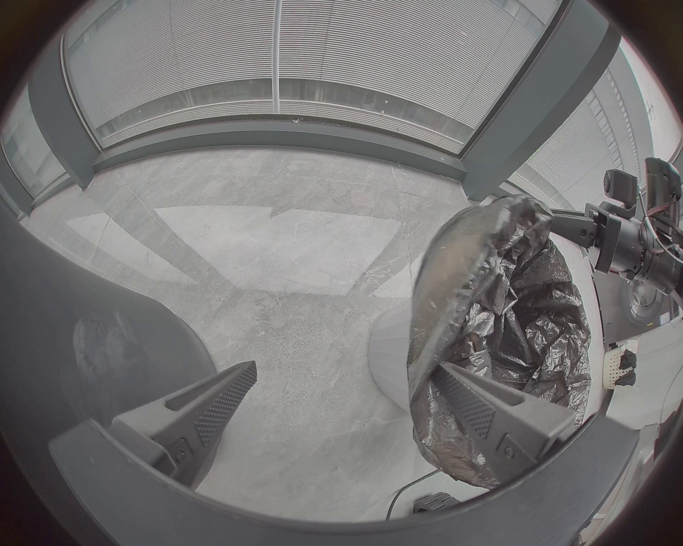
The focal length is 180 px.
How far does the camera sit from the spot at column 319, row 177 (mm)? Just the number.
409
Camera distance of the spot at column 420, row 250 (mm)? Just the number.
385
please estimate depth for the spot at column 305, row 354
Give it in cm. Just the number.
27.3
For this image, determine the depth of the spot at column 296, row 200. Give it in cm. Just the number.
37.3
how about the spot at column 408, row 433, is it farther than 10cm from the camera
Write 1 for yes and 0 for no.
1
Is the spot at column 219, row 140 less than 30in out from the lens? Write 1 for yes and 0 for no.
1
